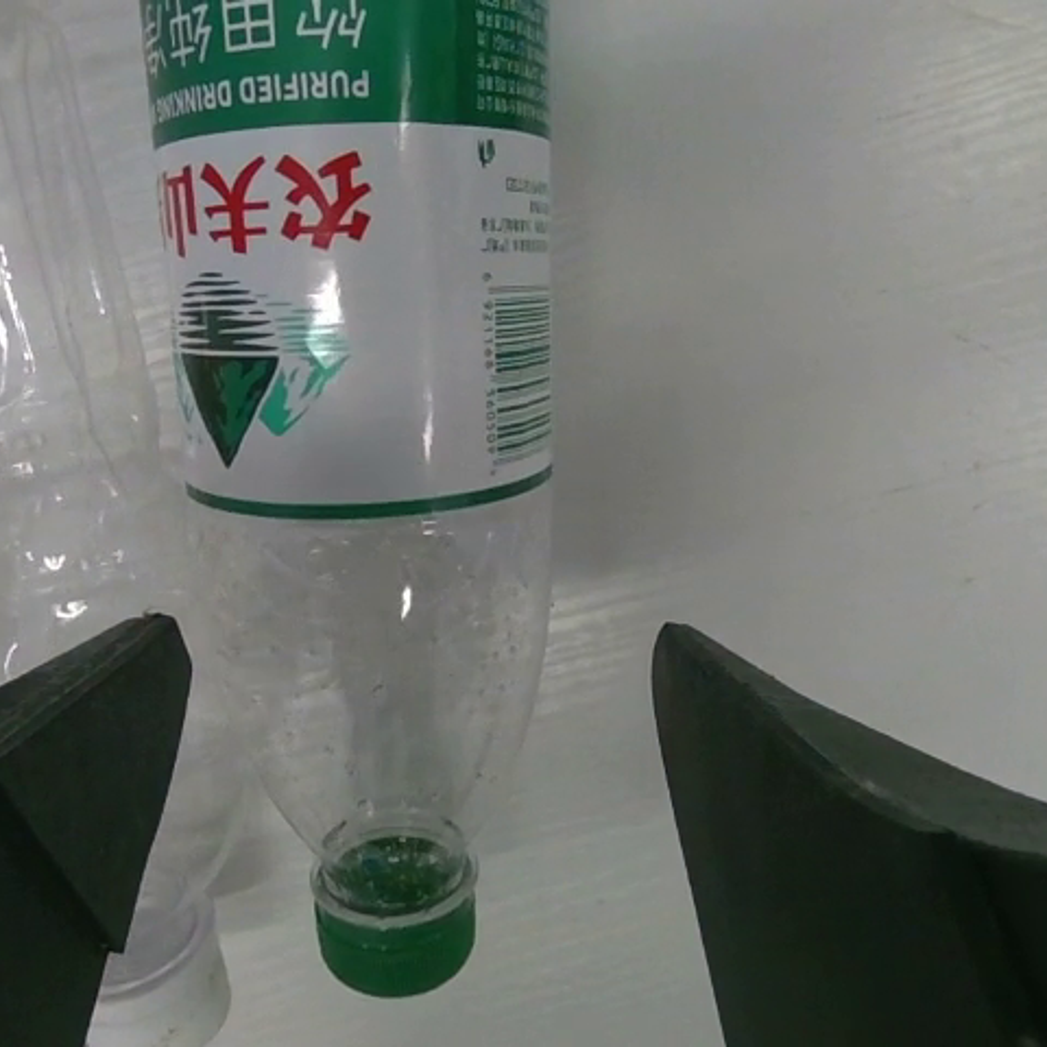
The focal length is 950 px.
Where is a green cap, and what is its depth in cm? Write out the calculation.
Location: (389, 960)
Endpoints: (321, 954), (471, 945)
Apparent size = sqrt((471 - 321)^2 + (954 - 945)^2) = 150 px
True size: about 2.9 cm
Distance from the camera = focal length * true size / apparent size = 950 * 2.9 / 150 = 18.4 cm
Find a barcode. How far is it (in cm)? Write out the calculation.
Location: (518, 306)
Endpoints: (517, 289), (520, 461)
Apparent size = sqrt((520 - 517)^2 + (461 - 289)^2) = 172 px
True size: about 2.6 cm
Distance from the camera = focal length * true size / apparent size = 950 * 2.6 / 172 = 14.4 cm
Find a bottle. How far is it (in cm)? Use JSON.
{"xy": [345, 110], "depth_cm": 12.4}
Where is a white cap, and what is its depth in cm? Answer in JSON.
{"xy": [184, 993], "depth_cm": 18.4}
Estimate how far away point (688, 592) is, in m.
0.207
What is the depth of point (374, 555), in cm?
14.7
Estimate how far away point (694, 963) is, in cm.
23.2
